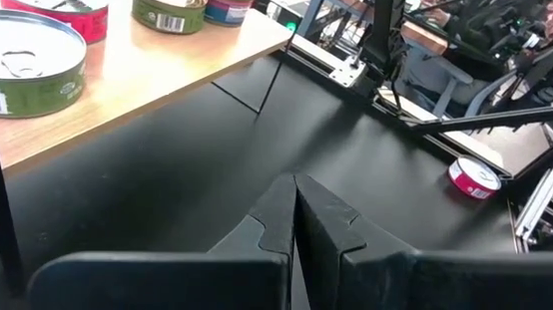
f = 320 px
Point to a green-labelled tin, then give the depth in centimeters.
(10, 61), 20 cm
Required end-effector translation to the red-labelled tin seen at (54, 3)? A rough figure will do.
Left by 19 cm, up by 7 cm, forward by 20 cm.
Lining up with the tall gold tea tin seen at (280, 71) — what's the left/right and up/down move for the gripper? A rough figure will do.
I'd need a view that shows the tall gold tea tin, and this one doesn't.
